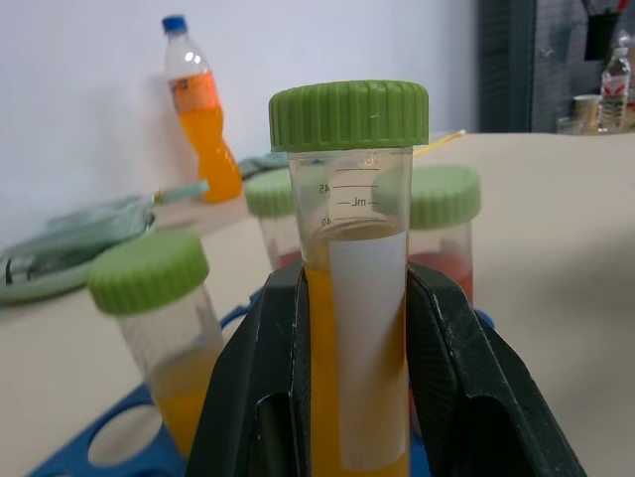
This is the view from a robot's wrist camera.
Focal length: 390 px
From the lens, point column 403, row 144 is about seven centimetres away.
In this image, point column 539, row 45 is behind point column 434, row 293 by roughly ninety-eight centimetres.
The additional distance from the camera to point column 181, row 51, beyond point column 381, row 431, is forty-two centimetres.
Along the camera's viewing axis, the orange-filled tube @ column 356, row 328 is eight centimetres out.
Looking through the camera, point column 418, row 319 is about eight centimetres away.
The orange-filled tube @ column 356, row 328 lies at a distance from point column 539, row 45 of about one hundred twenty-seven centimetres.
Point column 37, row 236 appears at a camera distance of fifty-one centimetres.
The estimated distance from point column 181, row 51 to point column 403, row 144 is fifty-three centimetres.
